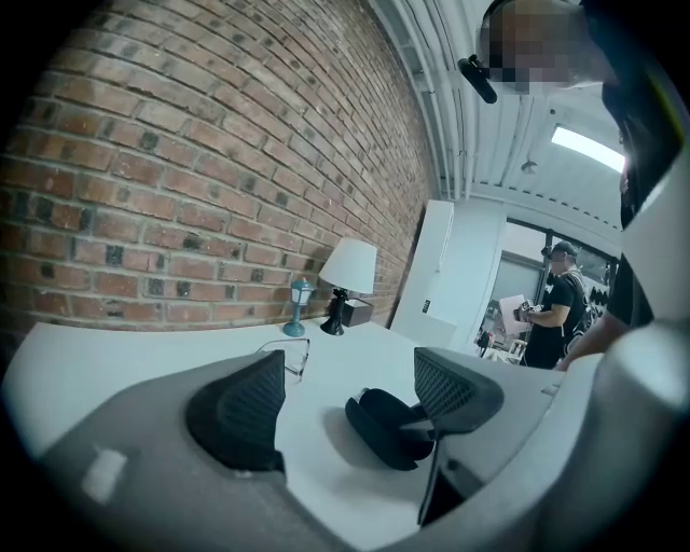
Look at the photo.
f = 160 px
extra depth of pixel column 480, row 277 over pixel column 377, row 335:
1.31 m
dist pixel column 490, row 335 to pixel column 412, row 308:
1.72 m
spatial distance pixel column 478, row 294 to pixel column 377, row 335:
2.20 m
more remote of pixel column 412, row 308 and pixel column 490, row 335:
pixel column 490, row 335
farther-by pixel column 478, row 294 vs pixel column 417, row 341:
0.56 m
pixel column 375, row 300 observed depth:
1.24 m
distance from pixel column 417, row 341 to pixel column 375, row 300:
0.69 m
